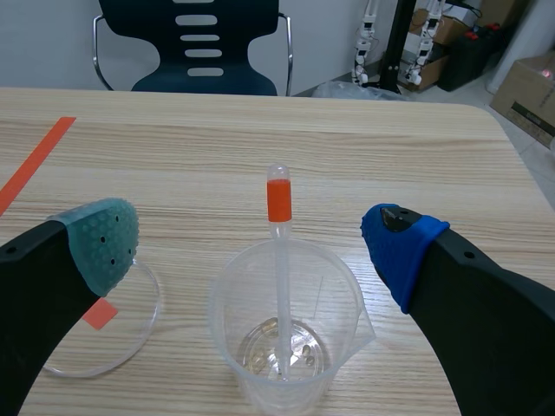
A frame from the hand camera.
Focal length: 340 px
[request] Is the separation between the spot at pixel 450,275 and the camera under 53 millimetres?
[reply] nope
[request] please estimate depth for the spot at pixel 58,361
Roughly is fine. Spell it out.
[reply] two hundred thirty-two millimetres
[request] How long would a straight line from the spot at pixel 335,334 to the spot at pixel 347,24 be? Roughly is fine. Spell it out.
[reply] one thousand six hundred forty-six millimetres
[request] Kindly provide the distance between the spot at pixel 141,315 and the spot at pixel 272,289. Roughly is fine. Spell it out.
[reply] one hundred thirteen millimetres
[request] Please estimate how far the spot at pixel 58,361 lies from the spot at pixel 450,275. Roughly is fine. Spell it out.
[reply] two hundred sixty-two millimetres
[request] How far does the spot at pixel 141,315 lie from the point of view of this shot? Roughly is fine. Spell it out.
[reply] two hundred fifty-five millimetres
